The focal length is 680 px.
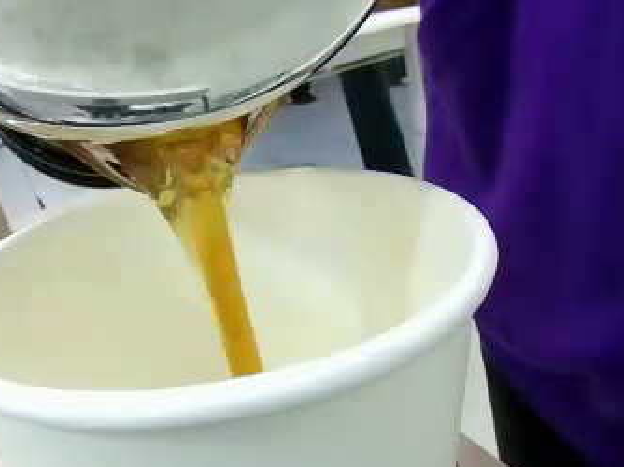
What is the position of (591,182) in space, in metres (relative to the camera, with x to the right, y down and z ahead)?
(0.118, -0.024, 0.273)

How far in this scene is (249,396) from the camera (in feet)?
0.20

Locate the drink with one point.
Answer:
(225, 275)

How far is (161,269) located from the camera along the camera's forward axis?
0.437ft

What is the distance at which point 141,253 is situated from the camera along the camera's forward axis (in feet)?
0.43

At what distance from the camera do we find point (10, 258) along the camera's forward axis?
4.32 inches

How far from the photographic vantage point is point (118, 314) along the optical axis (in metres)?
0.13

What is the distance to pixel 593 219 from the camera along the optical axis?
28.0 cm

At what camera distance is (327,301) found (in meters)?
0.13

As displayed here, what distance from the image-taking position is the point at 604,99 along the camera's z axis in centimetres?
25.4
